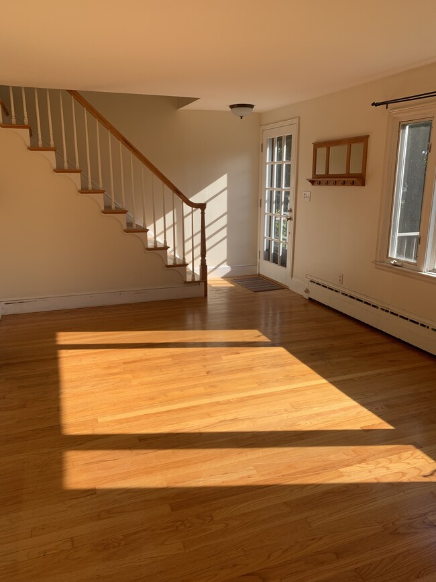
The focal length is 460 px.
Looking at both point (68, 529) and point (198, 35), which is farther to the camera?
point (198, 35)

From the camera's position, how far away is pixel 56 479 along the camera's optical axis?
7.94 ft

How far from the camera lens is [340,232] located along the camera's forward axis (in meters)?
5.21

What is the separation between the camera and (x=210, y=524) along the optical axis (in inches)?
83.5

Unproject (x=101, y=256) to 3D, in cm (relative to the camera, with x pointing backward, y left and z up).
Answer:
(-552, 140, 42)

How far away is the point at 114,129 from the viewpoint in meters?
5.12

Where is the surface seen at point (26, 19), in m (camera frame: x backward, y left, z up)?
(-2.74, 1.14, 1.62)

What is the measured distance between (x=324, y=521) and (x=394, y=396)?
4.76 feet

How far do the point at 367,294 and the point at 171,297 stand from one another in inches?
96.3

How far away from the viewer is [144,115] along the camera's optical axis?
622 centimetres

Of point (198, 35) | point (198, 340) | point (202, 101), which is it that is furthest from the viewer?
point (202, 101)

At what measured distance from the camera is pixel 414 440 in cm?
278

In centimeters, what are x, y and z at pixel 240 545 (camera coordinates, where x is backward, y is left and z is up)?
(-201, -10, -111)

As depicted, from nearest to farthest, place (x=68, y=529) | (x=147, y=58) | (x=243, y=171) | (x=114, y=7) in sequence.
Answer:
(x=68, y=529), (x=114, y=7), (x=147, y=58), (x=243, y=171)

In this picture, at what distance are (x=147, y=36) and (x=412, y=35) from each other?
5.74 feet

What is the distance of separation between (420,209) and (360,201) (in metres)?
0.82

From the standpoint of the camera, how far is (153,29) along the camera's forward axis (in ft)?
9.53

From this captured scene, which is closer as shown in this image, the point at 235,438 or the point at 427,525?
the point at 427,525

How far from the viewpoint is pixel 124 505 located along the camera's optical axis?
7.31 ft

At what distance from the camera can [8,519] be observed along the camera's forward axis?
83.7 inches

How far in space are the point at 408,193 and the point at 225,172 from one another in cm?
321

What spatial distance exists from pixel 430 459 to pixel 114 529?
1.75 metres

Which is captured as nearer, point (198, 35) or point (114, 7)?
point (114, 7)
